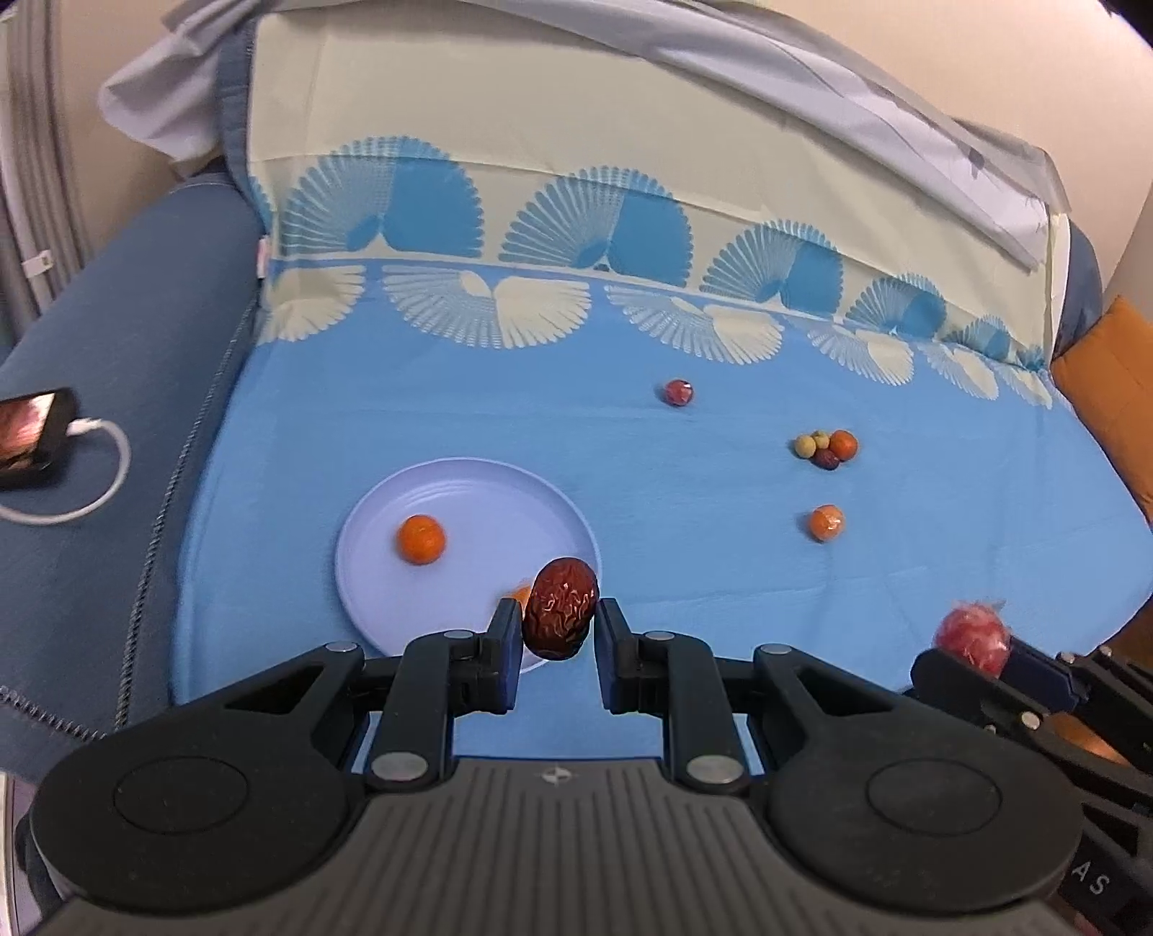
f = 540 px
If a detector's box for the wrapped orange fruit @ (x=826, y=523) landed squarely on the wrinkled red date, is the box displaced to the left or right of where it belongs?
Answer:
Left.
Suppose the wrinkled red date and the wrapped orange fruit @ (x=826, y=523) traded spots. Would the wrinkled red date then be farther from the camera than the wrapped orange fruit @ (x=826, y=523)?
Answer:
Yes.
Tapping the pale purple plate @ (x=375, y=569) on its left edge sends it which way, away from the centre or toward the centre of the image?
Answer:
Toward the centre.
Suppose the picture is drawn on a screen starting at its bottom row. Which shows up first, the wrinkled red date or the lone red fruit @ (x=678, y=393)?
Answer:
The wrinkled red date.
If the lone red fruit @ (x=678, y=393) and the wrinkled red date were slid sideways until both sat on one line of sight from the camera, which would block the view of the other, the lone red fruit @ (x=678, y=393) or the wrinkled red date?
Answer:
The wrinkled red date.
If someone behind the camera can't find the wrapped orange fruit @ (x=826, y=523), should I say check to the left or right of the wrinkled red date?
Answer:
Right.
